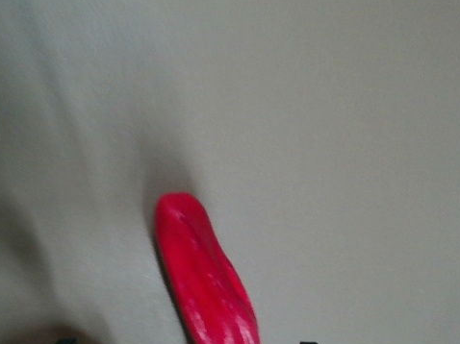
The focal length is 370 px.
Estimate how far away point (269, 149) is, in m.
0.205
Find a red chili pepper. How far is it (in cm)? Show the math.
Location: (211, 295)
Edge pixels: (182, 317), (247, 298)
Span in the image = √((247 - 182)² + (317 - 298)²) = 68 px
Physical span ≈ 3.5 cm
Distance = focal length · physical span / span in the image = 370 · 3.5 / 68 = 19.0 cm
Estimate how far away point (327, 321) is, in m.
0.249
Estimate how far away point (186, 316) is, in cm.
18.5
